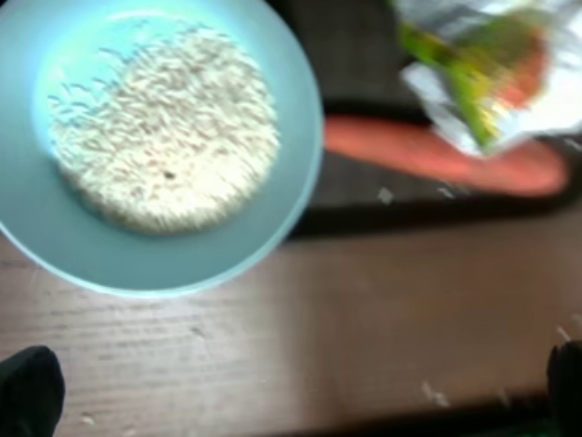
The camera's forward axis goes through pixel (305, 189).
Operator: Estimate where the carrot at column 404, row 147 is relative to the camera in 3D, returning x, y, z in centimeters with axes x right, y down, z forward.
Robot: (4.3, -1.8, 23.1)
